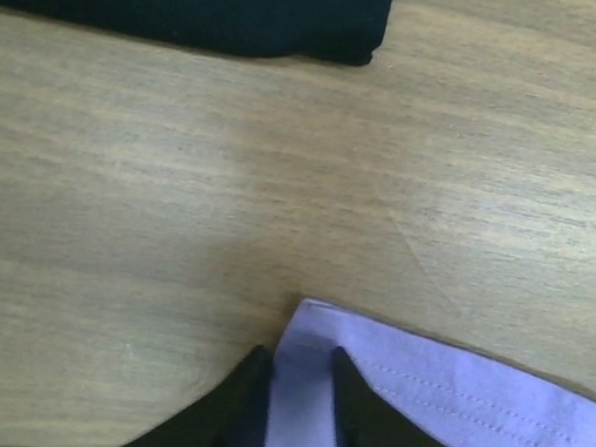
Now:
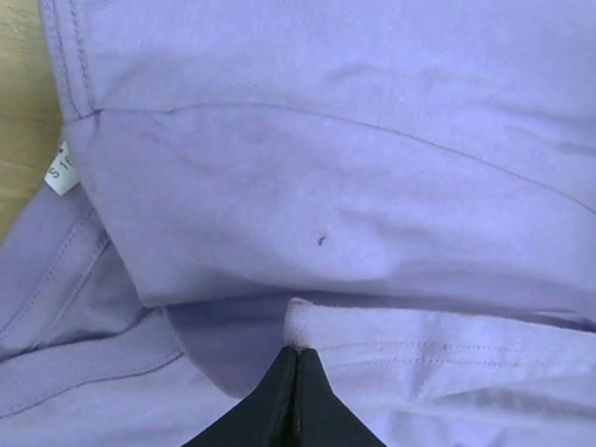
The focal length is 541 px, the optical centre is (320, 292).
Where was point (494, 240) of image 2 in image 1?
out of view
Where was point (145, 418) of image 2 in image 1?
out of view
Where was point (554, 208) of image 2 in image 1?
out of view
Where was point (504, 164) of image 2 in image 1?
out of view
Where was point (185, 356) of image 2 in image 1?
out of view
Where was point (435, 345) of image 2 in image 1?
out of view
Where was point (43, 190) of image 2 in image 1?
out of view
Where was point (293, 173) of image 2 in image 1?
out of view
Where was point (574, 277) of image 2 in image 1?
out of view
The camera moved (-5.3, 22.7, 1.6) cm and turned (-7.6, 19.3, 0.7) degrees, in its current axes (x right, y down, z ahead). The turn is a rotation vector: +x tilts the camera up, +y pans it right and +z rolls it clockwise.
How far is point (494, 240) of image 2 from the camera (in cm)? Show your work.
Same point in image 1: out of view, so can't triangulate
Estimated depth ≈ 23.1 cm
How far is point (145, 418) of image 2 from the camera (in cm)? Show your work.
Same point in image 1: out of view, so can't triangulate
Estimated depth ≈ 20.3 cm
